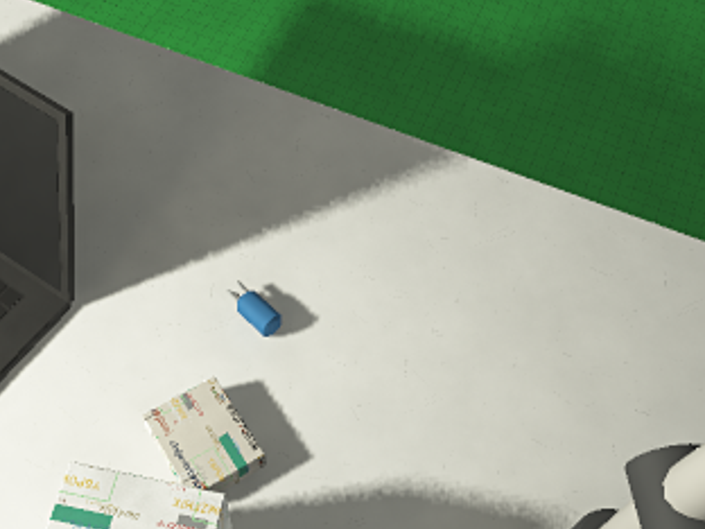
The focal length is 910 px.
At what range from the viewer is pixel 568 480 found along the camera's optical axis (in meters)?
0.781

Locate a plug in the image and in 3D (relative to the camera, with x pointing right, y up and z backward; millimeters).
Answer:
[256,310], at (-87, -42, -820)

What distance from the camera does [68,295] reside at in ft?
2.692

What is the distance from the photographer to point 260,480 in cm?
76.2

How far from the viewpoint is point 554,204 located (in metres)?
0.939
